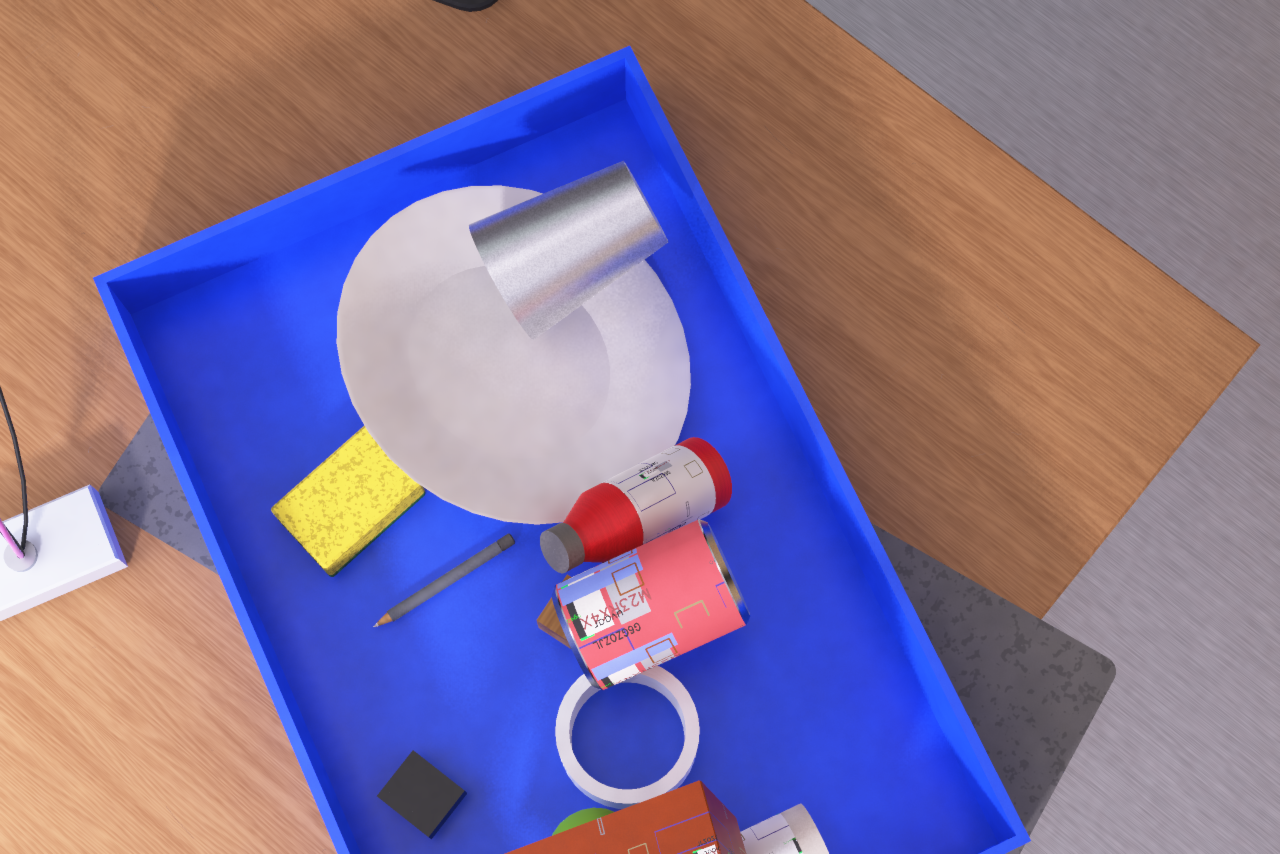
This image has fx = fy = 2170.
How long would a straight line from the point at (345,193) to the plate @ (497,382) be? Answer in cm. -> 17 cm.
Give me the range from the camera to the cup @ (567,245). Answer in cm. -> 143 cm.
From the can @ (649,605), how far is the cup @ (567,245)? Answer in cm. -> 25 cm.
